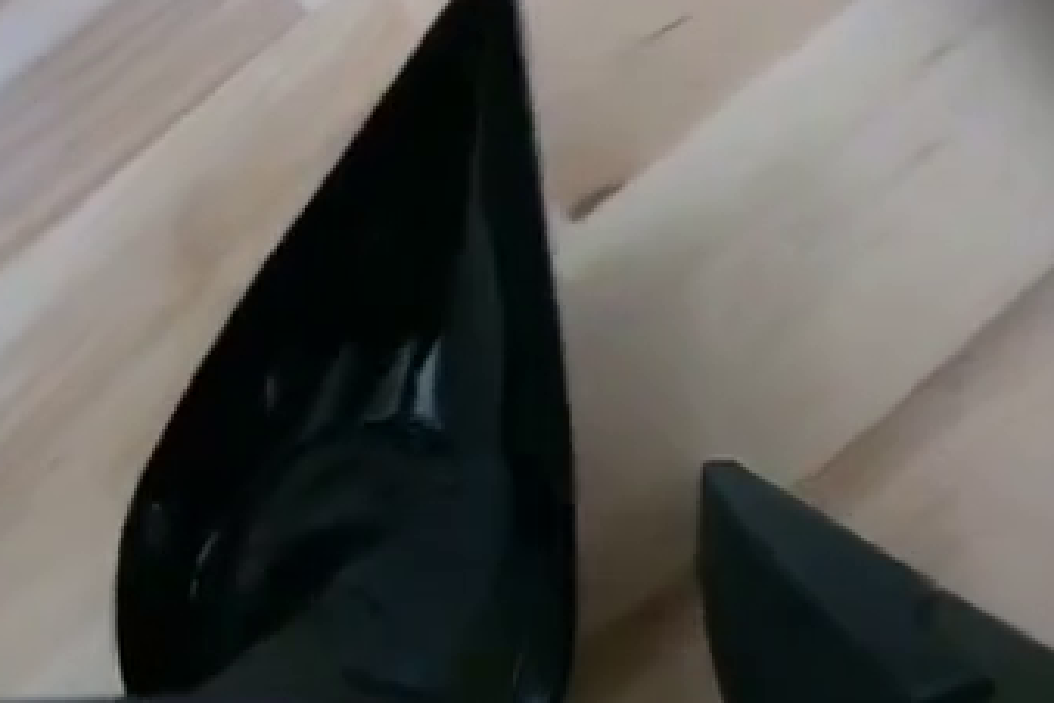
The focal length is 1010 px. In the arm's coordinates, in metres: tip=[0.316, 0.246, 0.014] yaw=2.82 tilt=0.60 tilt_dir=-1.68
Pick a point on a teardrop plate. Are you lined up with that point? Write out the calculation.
Teardrop plate: pixel (377, 458)
Spot straight below the gripper: (615, 502)
Offset right in the picture: about -0.023 m
Offset up in the picture: about 0.004 m
Picture right, in the arm's axes = (cos(yaw), sin(yaw)) = (cos(2.82), sin(2.82)) = (-0.949, 0.316)
Picture up, in the arm's axes = (-sin(yaw), cos(yaw)) = (-0.316, -0.949)
Move = offset right * picture right + offset up * picture up = -0.023 * (-0.949, 0.316) + 0.004 * (-0.316, -0.949) = (0.021, -0.011) m
New position = tip + move = (0.316, 0.246) + (0.021, -0.011) = (0.337, 0.235) m
Distance to move = sqrt(0.021^2 + (-0.011)^2) = 0.024 m
Lined up (within 0.02 m)? 0.024 >= 0.02, so no
